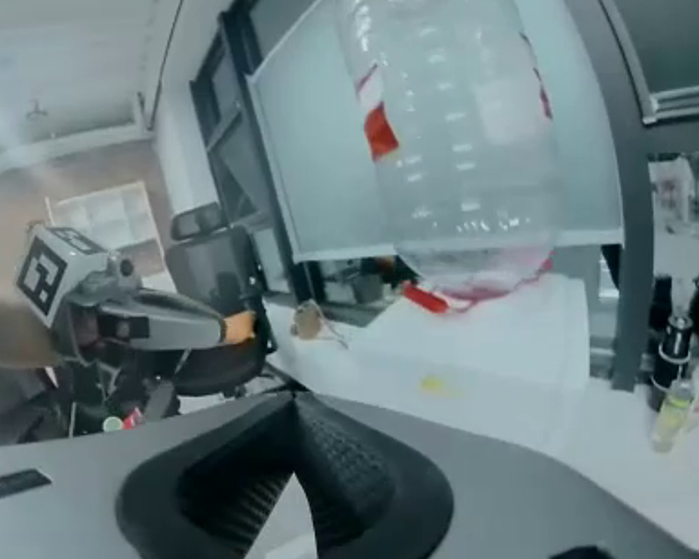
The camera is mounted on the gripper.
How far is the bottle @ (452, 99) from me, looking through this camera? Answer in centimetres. 24.1 cm.
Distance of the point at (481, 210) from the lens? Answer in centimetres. 28.4 cm.
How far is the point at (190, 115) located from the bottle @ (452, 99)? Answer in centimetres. 268.0 cm.
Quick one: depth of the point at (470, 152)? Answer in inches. 10.2 in.
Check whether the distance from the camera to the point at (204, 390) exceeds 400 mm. Yes.
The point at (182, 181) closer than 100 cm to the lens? No.
